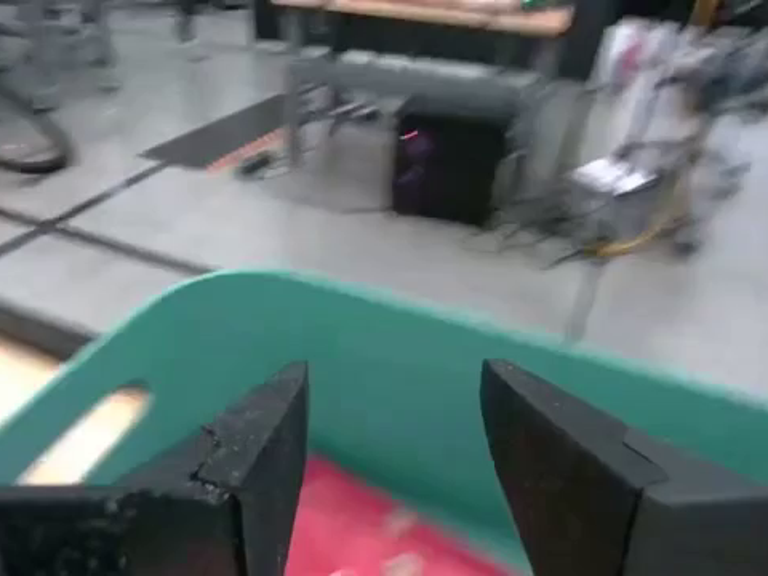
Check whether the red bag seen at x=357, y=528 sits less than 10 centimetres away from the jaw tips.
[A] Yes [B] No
[B] No
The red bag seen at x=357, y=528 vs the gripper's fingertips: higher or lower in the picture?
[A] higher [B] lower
[B] lower
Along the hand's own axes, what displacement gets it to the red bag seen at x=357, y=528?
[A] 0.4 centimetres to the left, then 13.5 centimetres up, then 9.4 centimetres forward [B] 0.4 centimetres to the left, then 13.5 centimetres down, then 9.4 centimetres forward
[B] 0.4 centimetres to the left, then 13.5 centimetres down, then 9.4 centimetres forward
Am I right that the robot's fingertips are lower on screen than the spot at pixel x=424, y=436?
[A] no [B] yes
[A] no
